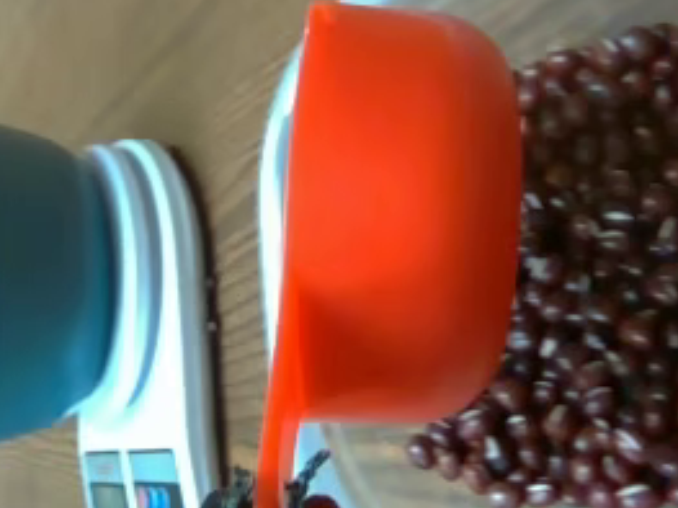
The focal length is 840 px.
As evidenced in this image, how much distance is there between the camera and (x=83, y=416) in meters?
0.429

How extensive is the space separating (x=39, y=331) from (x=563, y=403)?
0.828 ft

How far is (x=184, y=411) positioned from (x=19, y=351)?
0.074 metres

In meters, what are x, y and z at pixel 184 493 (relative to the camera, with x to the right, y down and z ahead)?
(-0.067, 0.103, 0.361)

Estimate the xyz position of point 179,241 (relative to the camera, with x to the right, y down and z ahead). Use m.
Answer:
(-0.073, -0.006, 0.379)

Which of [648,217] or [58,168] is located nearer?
[648,217]

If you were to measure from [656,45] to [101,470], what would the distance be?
382 mm

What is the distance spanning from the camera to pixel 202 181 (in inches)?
15.82

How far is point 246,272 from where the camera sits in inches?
14.23

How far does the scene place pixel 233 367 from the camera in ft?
1.207

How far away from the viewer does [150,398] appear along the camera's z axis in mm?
388

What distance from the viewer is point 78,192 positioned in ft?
1.245

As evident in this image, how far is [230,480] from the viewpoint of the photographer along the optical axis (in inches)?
14.40

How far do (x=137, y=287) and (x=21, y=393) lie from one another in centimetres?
6.8

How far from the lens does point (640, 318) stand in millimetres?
157

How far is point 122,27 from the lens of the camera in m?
0.514

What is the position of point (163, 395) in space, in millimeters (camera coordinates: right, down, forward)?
(-79, 64, 376)

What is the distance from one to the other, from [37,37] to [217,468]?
0.492 meters

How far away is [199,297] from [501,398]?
0.744 ft
